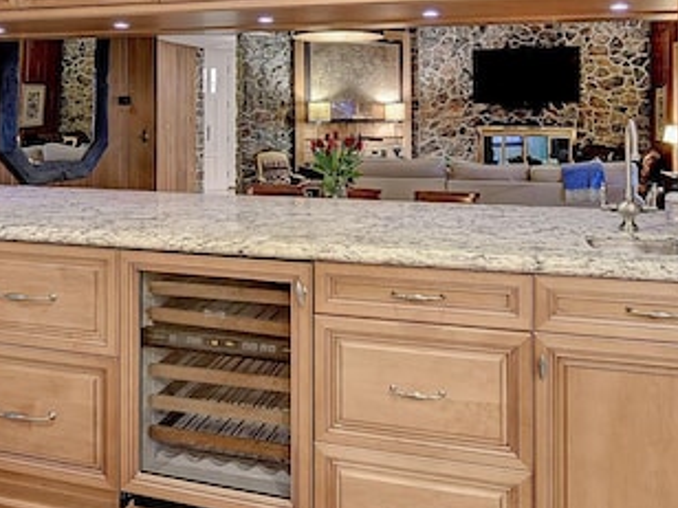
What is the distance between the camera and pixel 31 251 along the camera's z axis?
2.22m

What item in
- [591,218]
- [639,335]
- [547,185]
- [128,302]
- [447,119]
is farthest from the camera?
[447,119]

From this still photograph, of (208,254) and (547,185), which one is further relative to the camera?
(547,185)

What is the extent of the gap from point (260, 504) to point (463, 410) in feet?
2.13

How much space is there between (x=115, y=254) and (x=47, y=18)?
100cm

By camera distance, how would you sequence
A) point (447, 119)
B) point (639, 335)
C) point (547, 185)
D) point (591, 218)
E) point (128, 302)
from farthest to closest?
point (447, 119), point (547, 185), point (591, 218), point (128, 302), point (639, 335)

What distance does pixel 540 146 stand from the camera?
28.3 feet

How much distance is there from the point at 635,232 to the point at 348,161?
1.74 metres

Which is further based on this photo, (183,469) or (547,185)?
(547,185)

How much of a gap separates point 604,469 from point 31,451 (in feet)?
5.39

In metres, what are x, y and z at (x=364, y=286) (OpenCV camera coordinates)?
(0.06, 0.08, 1.94)

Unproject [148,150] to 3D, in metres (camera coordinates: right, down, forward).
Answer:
(-0.98, -0.54, 3.75)

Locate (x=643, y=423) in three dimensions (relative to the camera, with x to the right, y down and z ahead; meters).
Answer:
(0.71, 0.39, 1.80)

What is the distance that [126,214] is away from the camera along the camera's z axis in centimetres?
251

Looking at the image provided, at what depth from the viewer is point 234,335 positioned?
2175mm

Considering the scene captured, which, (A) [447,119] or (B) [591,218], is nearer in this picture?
(B) [591,218]

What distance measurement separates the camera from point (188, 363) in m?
2.27

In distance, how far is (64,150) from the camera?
353cm

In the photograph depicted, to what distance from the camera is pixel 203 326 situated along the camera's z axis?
2.15 m

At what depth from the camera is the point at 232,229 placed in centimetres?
217

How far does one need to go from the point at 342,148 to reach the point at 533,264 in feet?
7.37

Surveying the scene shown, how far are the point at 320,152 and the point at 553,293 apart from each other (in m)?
2.10

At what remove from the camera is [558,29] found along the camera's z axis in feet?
27.8
